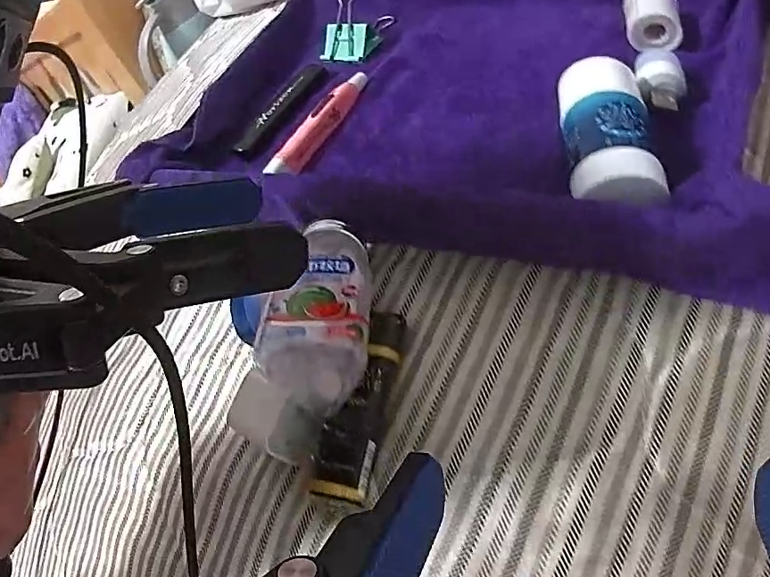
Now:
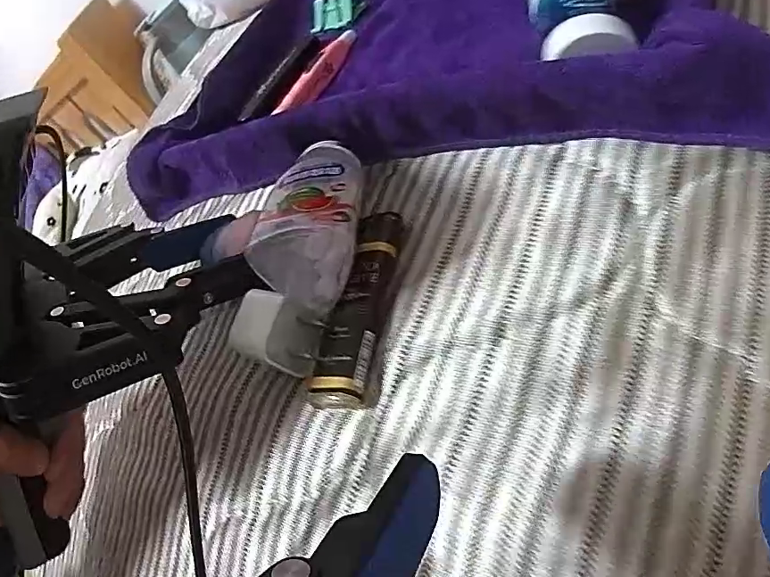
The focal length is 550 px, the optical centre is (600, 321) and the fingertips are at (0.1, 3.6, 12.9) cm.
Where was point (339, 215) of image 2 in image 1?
[352, 330]
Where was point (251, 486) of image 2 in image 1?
[246, 567]
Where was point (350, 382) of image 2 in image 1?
[352, 491]
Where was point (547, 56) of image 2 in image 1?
[578, 190]
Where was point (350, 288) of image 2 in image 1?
[353, 395]
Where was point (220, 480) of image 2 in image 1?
[215, 553]
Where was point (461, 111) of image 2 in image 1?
[480, 224]
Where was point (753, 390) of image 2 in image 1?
[730, 558]
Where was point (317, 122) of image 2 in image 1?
[325, 198]
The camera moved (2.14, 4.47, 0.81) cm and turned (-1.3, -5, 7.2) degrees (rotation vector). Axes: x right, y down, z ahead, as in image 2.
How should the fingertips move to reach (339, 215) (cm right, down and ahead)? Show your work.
Same point in image 1: (352, 330)
Lens distortion: too large to triangulate
Estimated depth ≈ 16.7 cm
Right of the camera ≈ -8.7 cm
Down from the camera ≈ -3.5 cm
From the fingertips = (right, down, depth) − fingertips = (-8.7, -3.5, 16.7) − (0.1, 3.6, 12.9) = (-8.8, -7.1, 3.8) cm
Between the fingers? no
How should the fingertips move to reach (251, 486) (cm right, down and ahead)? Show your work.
Same point in image 1: (246, 567)
Lens distortion: too large to triangulate
Estimated depth ≈ 17.3 cm
Right of the camera ≈ -13.4 cm
Down from the camera ≈ 6.4 cm
From the fingertips = (right, down, depth) − fingertips = (-13.4, 6.4, 17.3) − (0.1, 3.6, 12.9) = (-13.5, 2.8, 4.4) cm
Between the fingers? no
